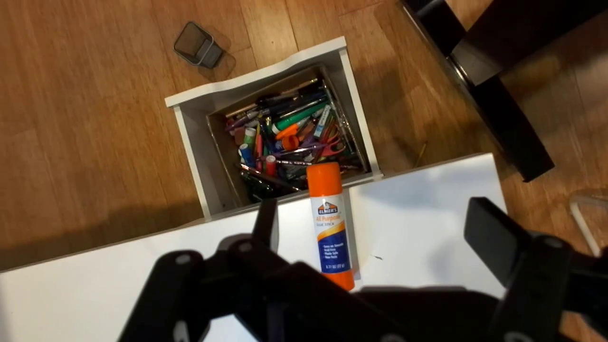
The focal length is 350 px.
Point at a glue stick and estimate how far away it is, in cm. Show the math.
Position in the image: (324, 179)
Edge pixels: (315, 229), (345, 225)
Span in the image = sqrt((345 - 315)^2 + (229 - 225)^2) = 30 px
Real span ≈ 2.5 cm
Distance from the camera = focal length * real span / span in the image = 350 * 2.5 / 30 = 29.2 cm
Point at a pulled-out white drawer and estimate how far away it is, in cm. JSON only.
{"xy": [207, 98], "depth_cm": 61.3}
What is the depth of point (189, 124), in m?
0.641
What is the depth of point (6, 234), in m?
1.291
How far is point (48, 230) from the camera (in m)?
1.259
